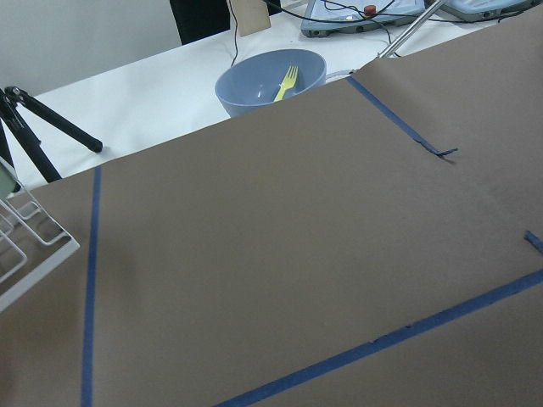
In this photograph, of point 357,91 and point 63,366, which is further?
point 357,91

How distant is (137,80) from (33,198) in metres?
0.591

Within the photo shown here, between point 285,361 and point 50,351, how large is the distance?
0.222 metres

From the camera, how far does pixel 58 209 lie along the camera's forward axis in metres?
0.516

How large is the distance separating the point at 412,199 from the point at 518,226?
0.094 meters

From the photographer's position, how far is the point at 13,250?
47.2 cm

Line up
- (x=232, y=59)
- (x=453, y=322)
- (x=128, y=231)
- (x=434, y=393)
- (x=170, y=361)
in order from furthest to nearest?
1. (x=232, y=59)
2. (x=128, y=231)
3. (x=170, y=361)
4. (x=453, y=322)
5. (x=434, y=393)

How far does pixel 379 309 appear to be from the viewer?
12.66 inches

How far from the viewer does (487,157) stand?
1.370 feet

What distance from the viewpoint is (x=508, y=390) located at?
0.261 metres

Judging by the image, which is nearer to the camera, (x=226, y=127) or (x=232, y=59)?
(x=226, y=127)

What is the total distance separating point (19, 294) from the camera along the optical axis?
42.1 centimetres

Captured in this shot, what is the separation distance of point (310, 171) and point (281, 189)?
0.138 ft

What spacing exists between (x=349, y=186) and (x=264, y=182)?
100mm

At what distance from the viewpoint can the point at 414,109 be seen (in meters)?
0.504

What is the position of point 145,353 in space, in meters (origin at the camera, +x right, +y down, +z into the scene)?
(-0.109, 0.127, 0.340)

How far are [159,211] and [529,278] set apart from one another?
37.7 centimetres

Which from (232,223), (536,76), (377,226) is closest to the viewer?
(377,226)

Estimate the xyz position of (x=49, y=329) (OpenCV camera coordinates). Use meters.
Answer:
(-0.215, 0.120, 0.381)

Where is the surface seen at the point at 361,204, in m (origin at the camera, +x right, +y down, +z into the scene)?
(0.093, -0.001, 0.408)

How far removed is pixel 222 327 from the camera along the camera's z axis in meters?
0.341

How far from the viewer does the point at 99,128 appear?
0.889 meters

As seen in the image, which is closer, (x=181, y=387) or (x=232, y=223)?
(x=181, y=387)
